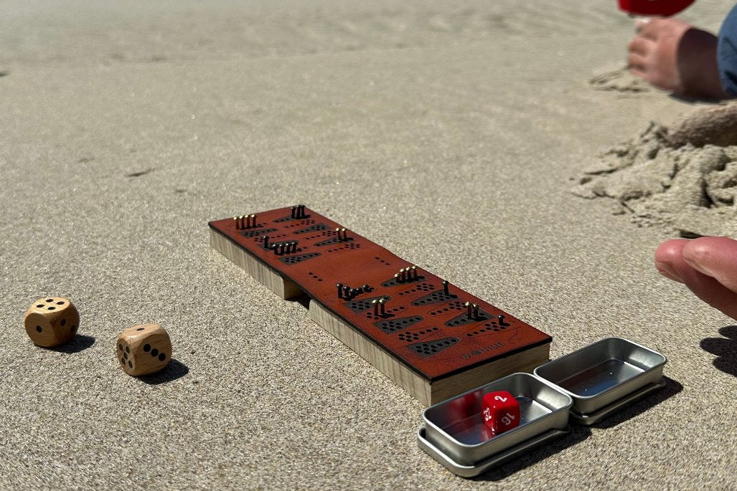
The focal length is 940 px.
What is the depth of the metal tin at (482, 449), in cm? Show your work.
Endpoints: (427, 452), (568, 394)
Actual size ≈ 7.4 cm
Apparent size = √((568 - 427)² + (452 - 394)²) = 152 px
Distance from the camera = focal length · actual size / apparent size = 940 · 7.4 / 152 = 45.8 cm
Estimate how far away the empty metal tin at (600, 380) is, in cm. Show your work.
Endpoints: (570, 414), (666, 358)
Actual size ≈ 5.9 cm
Apparent size = √((666 - 570)² + (414 - 358)²) = 111 px
Distance from the camera = focal length · actual size / apparent size = 940 · 5.9 / 111 = 50.0 cm
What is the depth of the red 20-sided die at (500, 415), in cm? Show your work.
Endpoints: (499, 390), (499, 433)
Actual size ≈ 2.0 cm
Apparent size = 433 - 390 = 43 px
Distance from the camera = focal length · actual size / apparent size = 940 · 2.0 / 43 = 43.7 cm
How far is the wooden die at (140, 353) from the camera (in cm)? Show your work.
Endpoints: (116, 349), (171, 349)
Actual size ≈ 3.1 cm
Apparent size = 171 - 116 = 55 px
Distance from the camera = focal length · actual size / apparent size = 940 · 3.1 / 55 = 53.0 cm
